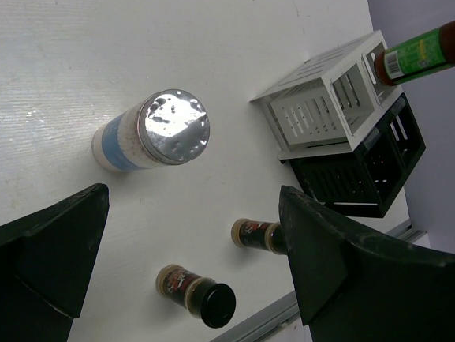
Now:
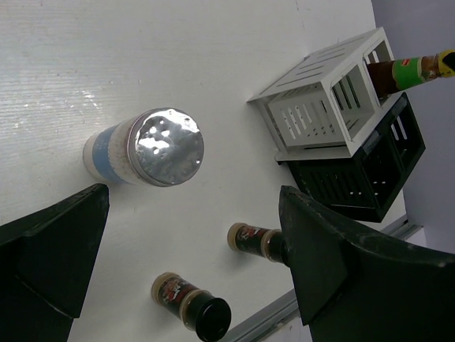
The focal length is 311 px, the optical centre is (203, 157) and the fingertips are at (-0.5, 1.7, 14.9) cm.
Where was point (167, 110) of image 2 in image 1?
[175, 92]
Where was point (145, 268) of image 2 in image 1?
[150, 260]
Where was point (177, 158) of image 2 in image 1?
[184, 136]
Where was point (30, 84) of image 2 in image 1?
[43, 76]
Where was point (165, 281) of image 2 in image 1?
[169, 272]
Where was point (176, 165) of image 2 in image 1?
[183, 143]
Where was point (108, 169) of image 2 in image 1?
[117, 153]
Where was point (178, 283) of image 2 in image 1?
[183, 273]
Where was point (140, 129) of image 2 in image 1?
[150, 107]
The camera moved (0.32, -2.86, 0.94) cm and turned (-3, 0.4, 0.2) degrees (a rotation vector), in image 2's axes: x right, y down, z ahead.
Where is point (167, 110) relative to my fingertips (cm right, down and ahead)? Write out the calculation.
In image 1: (175, 92)
Lens distortion: small
With the camera's turn undone = (175, 92) rotated by (3, -0.4, -0.2) degrees = (172, 75)
Shift in y = 75 - 110 = -35 px
Pixels from centre = 75 - 157 = -82 px
Depth = (focal length * move down - pixels from centre * move ahead) / shift = (311 * (-2.86) - (-82) * 0.94) / (-35) = (-889.46 - (-77.08)) / (-35) = -812.38 / (-35) = 23.2 cm
Right of the camera = (x - centre x) * depth / focal length = (167 - 203) * 23.2 / 311 = -2.7 cm
Down from the camera = (y - centre y) * depth / focal length = (110 - 157) * 23.2 / 311 = -3.5 cm
From the fingertips = (right, down, depth) - fingertips = (-2.7, -3.5, 23.2) - (-0.5, 1.7, 14.9) = (-2.2, -5.2, 8.3) cm
Between the fingers? no
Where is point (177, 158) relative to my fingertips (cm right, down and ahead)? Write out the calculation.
In image 1: (184, 136)
Lens distortion: small
With the camera's turn undone = (184, 136) rotated by (3, -0.4, -0.2) degrees = (182, 120)
Shift in y = 120 - 158 = -38 px
Pixels from centre = 120 - 157 = -37 px
Depth = (focal length * move down - pixels from centre * move ahead) / shift = (311 * (-2.86) - (-37) * 0.94) / (-38) = (-889.46 - (-34.78)) / (-38) = -854.68 / (-38) = 22.5 cm
Right of the camera = (x - centre x) * depth / focal length = (177 - 203) * 22.5 / 311 = -1.9 cm
Down from the camera = (y - centre y) * depth / focal length = (158 - 157) * 22.5 / 311 = 0.1 cm
From the fingertips = (right, down, depth) - fingertips = (-1.9, 0.1, 22.5) - (-0.5, 1.7, 14.9) = (-1.4, -1.6, 7.6) cm
Between the fingers? no
